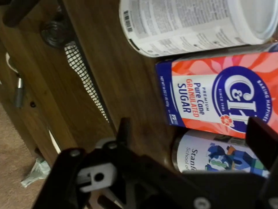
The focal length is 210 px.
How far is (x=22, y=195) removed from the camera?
121.1 centimetres

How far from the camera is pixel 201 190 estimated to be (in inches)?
2.89

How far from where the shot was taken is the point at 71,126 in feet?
2.03

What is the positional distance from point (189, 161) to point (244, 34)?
190mm

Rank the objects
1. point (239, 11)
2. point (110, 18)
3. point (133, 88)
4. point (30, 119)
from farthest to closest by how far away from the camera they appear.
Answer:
point (30, 119), point (133, 88), point (110, 18), point (239, 11)

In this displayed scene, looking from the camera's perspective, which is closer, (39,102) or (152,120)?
(152,120)

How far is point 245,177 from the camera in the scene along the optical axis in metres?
0.09

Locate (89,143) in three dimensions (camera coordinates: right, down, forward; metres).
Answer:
(-0.147, 0.119, 0.651)

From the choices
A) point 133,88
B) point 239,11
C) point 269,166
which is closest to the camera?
point 269,166

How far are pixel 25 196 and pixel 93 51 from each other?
4.165 feet

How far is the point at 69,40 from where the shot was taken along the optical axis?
58.2 centimetres

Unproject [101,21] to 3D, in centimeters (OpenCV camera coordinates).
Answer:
(-4.2, -9.4, 24.4)

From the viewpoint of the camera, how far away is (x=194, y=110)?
27.3 centimetres

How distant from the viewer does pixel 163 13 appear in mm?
203

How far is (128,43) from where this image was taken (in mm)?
267

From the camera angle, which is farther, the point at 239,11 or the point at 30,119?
the point at 30,119

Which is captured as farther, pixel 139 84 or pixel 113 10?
pixel 139 84

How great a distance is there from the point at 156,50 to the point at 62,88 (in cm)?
42.5

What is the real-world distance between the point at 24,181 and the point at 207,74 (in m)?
1.27

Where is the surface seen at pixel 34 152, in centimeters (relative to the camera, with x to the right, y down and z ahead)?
(-60.2, 27.5, 126.4)

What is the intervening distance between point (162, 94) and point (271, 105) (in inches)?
5.86

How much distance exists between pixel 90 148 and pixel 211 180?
600 millimetres

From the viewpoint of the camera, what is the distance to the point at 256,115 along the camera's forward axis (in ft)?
0.69
